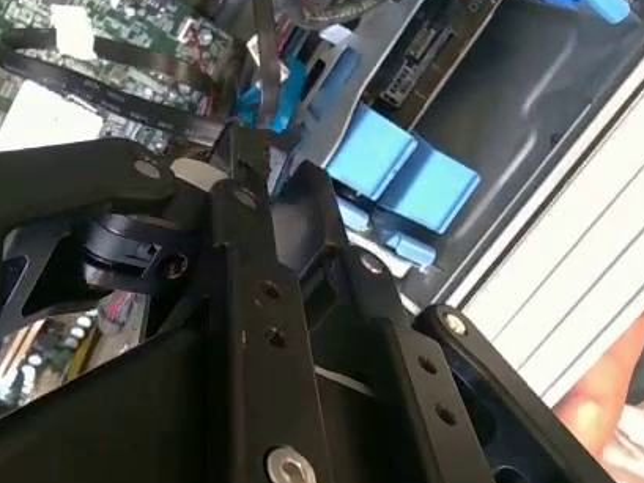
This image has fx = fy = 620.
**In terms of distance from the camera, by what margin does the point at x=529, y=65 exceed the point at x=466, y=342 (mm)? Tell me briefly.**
Roughly 146 millimetres farther from the camera.

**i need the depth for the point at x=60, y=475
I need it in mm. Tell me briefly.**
Close to 59 millimetres.

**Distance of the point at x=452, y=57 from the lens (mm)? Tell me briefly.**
Its depth is about 210 millimetres.

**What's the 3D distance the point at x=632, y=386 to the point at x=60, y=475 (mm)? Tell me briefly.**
About 822 millimetres.

